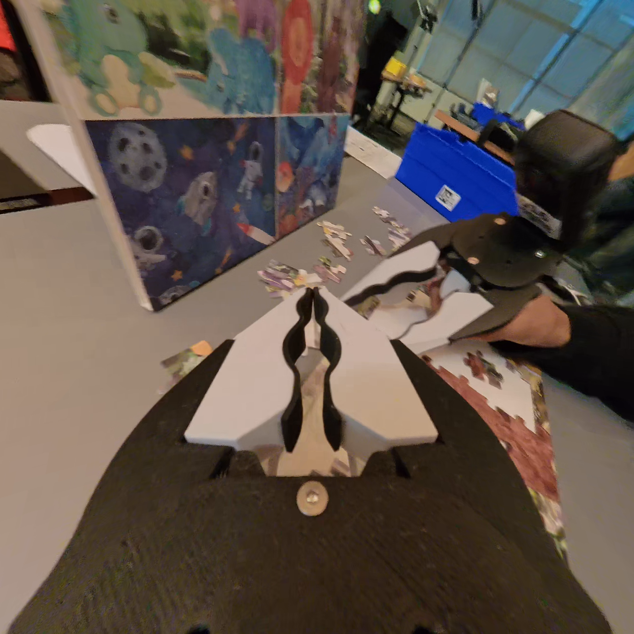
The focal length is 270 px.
In terms of distance to the camera, between the surface at column 326, row 373 and the surface at column 437, row 156 the larger belongs to the surface at column 437, row 156.
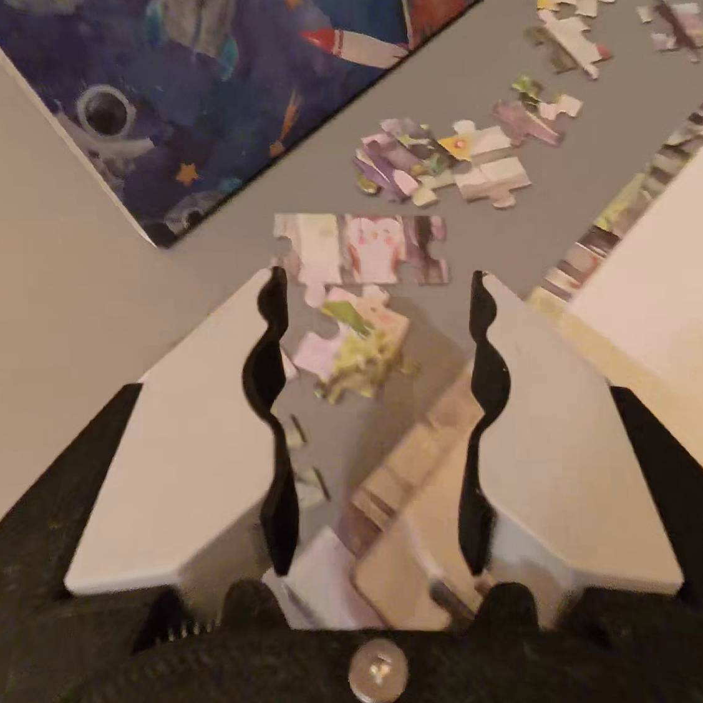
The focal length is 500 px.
In terms of distance to the camera, between the surface at column 400, row 21 and the surface at column 112, row 128 the larger belongs to the surface at column 400, row 21.
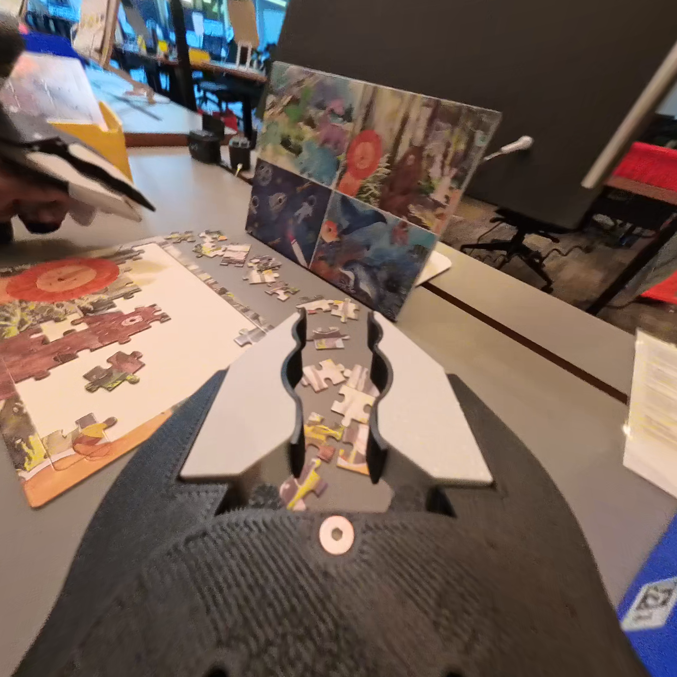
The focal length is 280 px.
In terms of distance to the camera, between the surface at column 119, row 188 and the surface at column 424, row 11 the larger belongs to the surface at column 119, row 188.
